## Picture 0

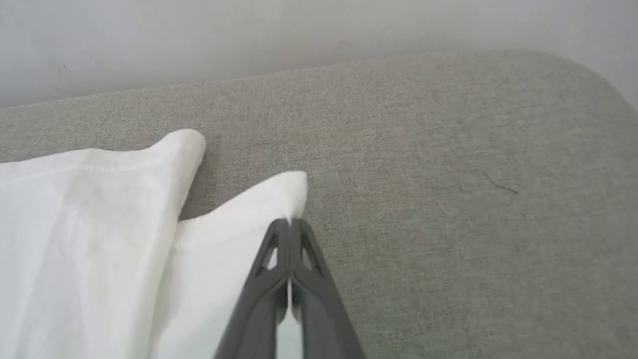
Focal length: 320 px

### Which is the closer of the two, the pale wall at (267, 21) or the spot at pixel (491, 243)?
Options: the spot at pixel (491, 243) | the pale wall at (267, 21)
the spot at pixel (491, 243)

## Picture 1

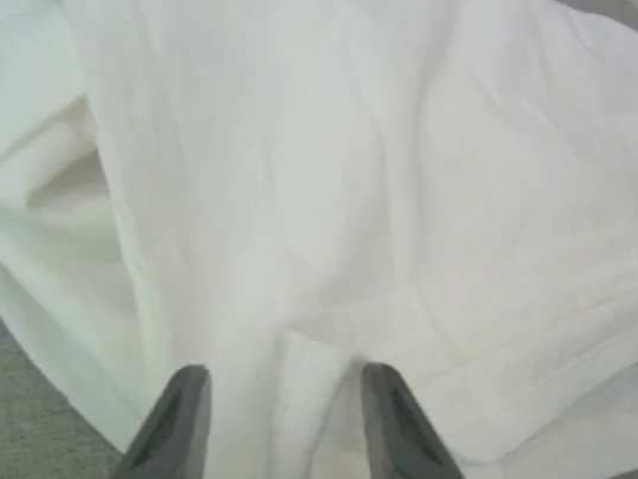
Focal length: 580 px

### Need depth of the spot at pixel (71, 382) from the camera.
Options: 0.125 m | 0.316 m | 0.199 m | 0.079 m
0.125 m

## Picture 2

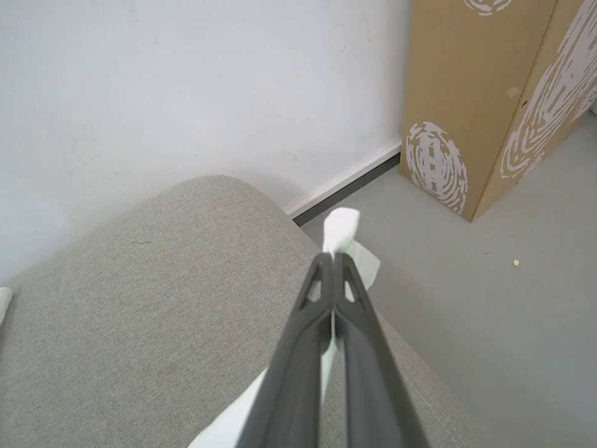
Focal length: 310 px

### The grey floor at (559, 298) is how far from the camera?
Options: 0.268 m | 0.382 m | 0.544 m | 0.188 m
0.544 m

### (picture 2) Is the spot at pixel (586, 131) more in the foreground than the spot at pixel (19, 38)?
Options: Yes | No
No

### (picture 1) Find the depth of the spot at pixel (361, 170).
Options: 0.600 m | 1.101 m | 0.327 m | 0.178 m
0.178 m

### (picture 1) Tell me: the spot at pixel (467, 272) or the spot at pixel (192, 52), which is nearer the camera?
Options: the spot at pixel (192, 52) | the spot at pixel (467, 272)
the spot at pixel (192, 52)

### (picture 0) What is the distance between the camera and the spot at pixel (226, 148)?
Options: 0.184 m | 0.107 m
0.184 m

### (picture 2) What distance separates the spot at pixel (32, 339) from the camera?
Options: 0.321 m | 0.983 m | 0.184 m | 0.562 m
0.321 m

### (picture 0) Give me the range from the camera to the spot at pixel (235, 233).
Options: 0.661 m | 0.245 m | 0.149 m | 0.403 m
0.149 m

